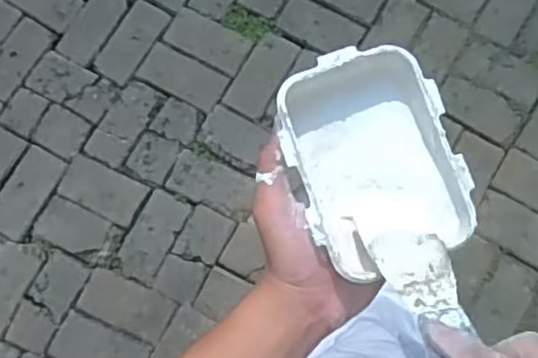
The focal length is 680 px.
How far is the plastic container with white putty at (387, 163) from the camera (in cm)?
44.4
